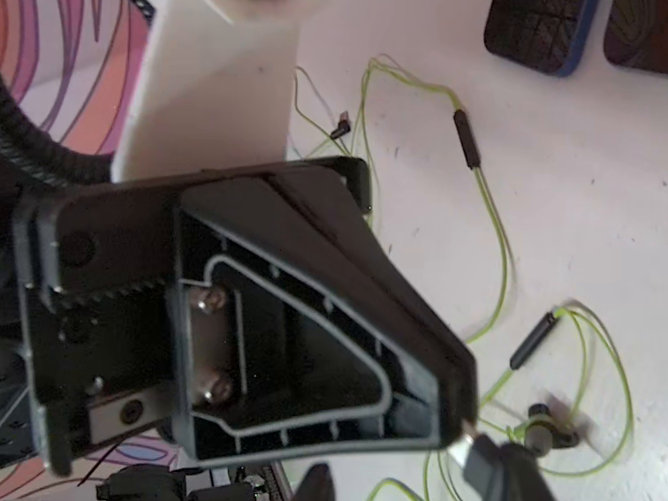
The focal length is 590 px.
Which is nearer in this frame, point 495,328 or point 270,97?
point 270,97

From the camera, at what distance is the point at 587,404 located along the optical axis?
25.9 centimetres

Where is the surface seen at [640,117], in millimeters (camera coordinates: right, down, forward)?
(132, -53, 233)

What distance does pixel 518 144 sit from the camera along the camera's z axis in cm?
30.2

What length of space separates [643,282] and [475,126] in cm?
13.8

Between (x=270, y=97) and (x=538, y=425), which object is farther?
(x=538, y=425)

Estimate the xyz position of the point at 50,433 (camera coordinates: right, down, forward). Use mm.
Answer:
(-67, 40, 167)

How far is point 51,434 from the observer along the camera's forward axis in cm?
16.7

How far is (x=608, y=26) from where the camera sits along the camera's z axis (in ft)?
0.785

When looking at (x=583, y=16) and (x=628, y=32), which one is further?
(x=583, y=16)

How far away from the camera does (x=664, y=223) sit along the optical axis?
223 mm

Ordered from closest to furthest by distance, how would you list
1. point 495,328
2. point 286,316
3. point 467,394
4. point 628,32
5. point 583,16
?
point 467,394 < point 286,316 < point 628,32 < point 583,16 < point 495,328

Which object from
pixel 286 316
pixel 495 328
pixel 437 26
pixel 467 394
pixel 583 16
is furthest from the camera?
pixel 437 26

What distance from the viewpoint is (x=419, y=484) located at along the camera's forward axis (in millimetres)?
376

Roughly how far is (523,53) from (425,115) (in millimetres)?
103

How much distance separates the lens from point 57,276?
0.148 meters

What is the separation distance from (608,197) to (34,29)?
614 millimetres

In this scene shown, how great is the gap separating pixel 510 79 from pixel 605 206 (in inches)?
3.71

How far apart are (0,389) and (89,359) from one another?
0.403 feet

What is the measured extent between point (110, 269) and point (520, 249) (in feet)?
0.684

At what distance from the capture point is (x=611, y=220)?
0.811 feet

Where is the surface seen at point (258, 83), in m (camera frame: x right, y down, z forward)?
(-0.021, -0.046, 0.173)

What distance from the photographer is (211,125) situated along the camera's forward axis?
0.174 metres
